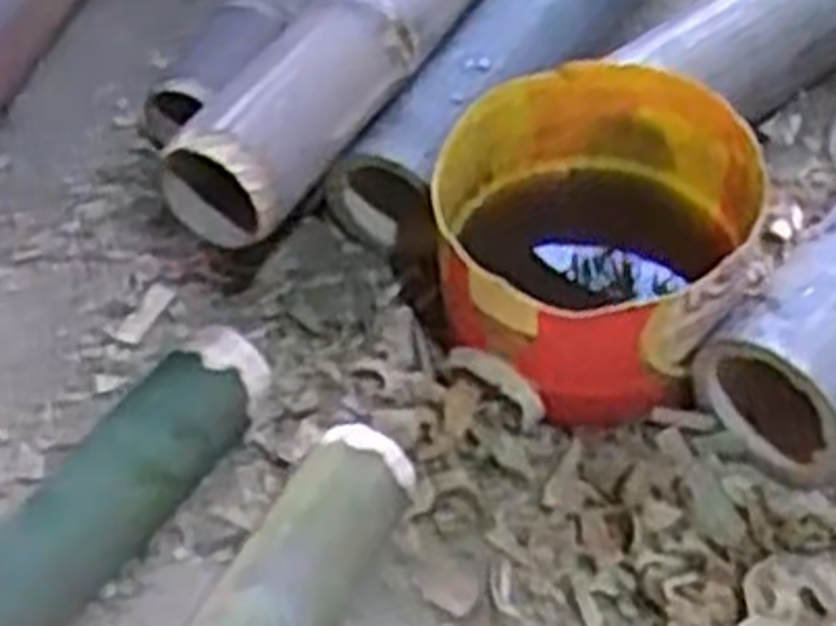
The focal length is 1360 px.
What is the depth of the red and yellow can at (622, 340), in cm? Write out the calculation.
Endpoints: (598, 60), (598, 424)
True span ≈ 17.5 cm
Apparent span = 424 - 60 = 364 px
Depth = focal length * true span / apparent span = 1360 * 17.5 / 364 = 65.4 cm
